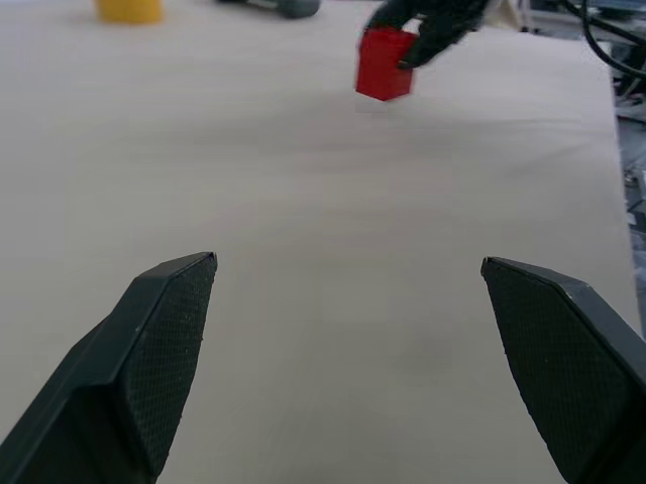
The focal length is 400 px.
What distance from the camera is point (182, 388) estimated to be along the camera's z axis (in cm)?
7.8

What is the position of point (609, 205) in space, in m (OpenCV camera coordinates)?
(0.177, -0.024, 0.243)

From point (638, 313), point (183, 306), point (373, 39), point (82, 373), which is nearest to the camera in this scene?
point (82, 373)

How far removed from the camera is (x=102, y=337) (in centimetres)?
6.2

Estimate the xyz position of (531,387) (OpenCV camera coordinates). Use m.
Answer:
(0.041, 0.029, 0.078)

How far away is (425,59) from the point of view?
0.313m

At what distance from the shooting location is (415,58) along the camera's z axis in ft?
1.021

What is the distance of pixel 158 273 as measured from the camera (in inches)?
3.04

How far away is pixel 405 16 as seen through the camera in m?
0.318

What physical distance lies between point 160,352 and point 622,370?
0.074 meters

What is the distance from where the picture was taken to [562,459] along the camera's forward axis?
0.069 m

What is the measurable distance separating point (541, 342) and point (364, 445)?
4.8 cm

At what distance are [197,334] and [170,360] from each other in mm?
15

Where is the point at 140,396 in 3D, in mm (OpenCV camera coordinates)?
(-29, 24, 62)

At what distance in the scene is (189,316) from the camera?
0.271 ft

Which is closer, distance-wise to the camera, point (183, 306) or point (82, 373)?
point (82, 373)

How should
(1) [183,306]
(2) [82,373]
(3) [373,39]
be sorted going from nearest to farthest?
(2) [82,373], (1) [183,306], (3) [373,39]

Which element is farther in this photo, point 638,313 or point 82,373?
point 638,313

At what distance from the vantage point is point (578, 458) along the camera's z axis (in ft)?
0.215

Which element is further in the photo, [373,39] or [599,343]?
[373,39]

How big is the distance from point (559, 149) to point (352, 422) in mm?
289

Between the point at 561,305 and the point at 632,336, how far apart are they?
0.43 inches
